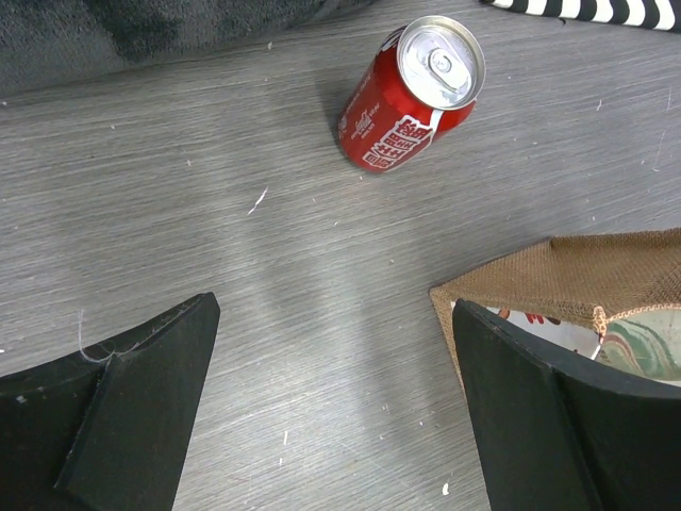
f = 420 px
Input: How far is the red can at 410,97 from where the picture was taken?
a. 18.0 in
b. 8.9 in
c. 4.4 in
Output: b
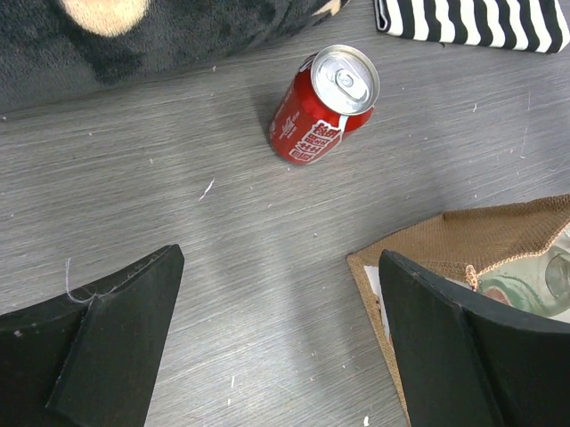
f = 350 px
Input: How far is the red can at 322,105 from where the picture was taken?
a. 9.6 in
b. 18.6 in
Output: a
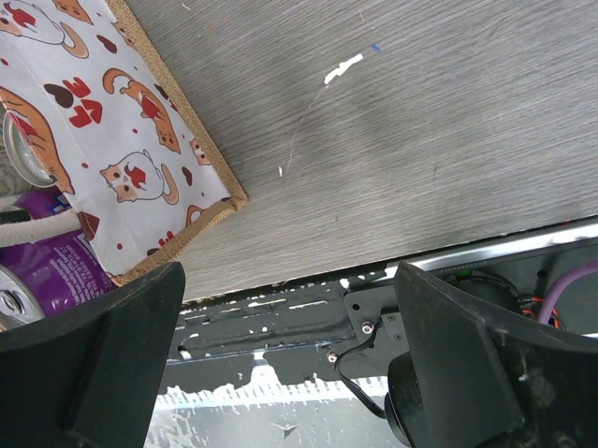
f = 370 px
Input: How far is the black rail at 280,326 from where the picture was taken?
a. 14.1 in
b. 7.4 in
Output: a
